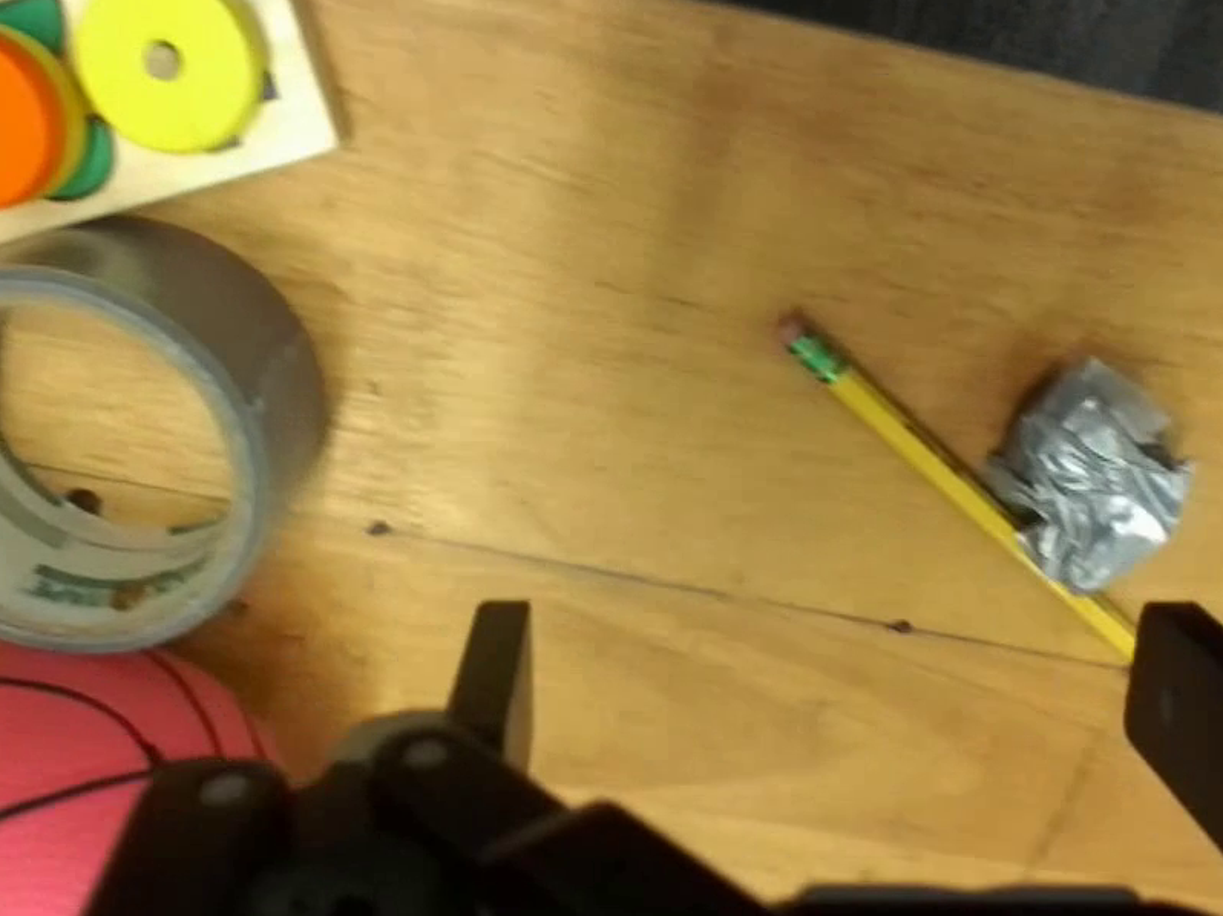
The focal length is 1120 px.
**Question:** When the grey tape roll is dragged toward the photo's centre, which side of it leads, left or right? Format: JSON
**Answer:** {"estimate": "right"}

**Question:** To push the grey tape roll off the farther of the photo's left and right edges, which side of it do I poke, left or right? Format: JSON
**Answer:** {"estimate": "left"}

